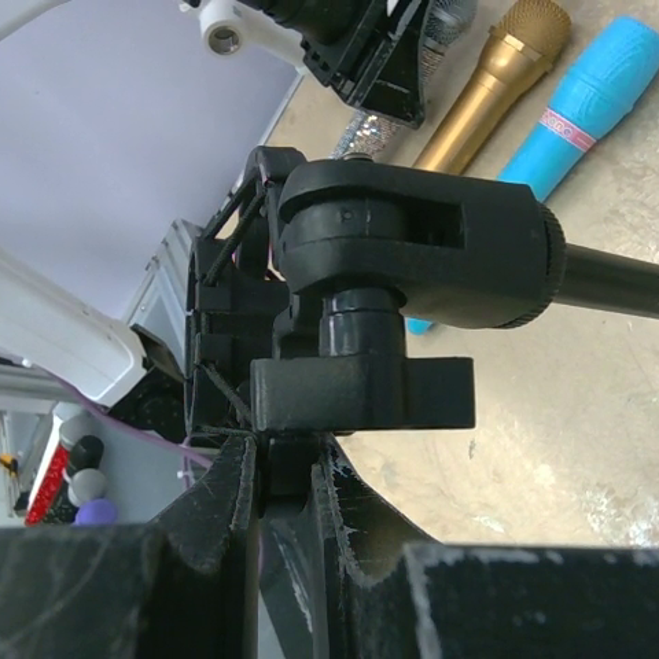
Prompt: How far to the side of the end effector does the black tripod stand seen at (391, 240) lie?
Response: 19 millimetres right

